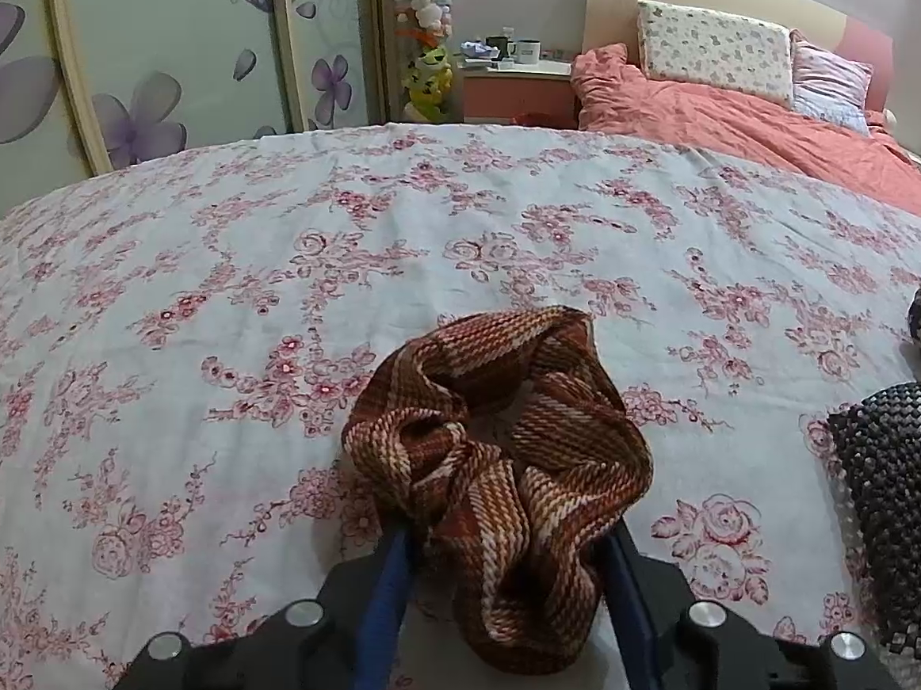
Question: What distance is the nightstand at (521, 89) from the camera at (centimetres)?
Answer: 154.1 centimetres

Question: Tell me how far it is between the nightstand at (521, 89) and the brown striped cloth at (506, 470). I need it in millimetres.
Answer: 1874 millimetres

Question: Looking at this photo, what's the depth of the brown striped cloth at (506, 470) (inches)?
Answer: 4.3 inches

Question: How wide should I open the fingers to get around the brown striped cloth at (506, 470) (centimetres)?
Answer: 5.6 centimetres

